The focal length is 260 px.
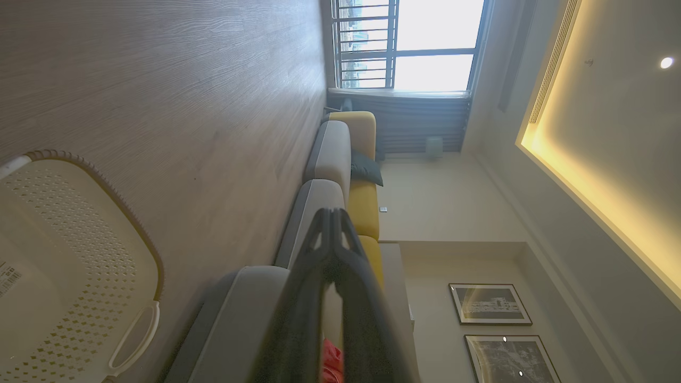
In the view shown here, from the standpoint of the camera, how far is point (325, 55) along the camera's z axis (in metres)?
3.555

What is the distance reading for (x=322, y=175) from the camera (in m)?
2.098

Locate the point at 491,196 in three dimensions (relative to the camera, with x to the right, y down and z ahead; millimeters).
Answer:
(1887, 158, 3185)

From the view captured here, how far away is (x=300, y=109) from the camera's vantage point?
2.106 metres

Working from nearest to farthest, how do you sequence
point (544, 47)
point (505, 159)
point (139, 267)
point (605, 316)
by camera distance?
point (139, 267)
point (605, 316)
point (544, 47)
point (505, 159)

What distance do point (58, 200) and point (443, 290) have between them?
9.470 ft

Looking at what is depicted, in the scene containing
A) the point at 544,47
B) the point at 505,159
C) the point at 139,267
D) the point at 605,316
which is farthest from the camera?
the point at 505,159

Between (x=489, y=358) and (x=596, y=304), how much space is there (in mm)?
1019

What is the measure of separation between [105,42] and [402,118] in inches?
143.31

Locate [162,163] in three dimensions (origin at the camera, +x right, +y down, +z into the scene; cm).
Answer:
(-44.2, -5.2, 64.8)

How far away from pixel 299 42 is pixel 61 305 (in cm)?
217.9

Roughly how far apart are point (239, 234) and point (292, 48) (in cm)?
147.8

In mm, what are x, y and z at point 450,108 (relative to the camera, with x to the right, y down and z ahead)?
(1585, -1064, 3665)

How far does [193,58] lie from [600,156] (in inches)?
131.56

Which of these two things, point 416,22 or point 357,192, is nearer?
point 357,192

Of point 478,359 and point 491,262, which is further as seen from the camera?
point 491,262

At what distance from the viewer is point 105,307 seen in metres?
0.414

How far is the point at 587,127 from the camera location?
2525mm

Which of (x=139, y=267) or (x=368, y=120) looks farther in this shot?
(x=368, y=120)

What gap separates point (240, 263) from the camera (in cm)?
105.6

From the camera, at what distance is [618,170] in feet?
7.093

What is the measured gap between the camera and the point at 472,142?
3870 millimetres

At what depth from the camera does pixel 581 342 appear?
1.954 meters
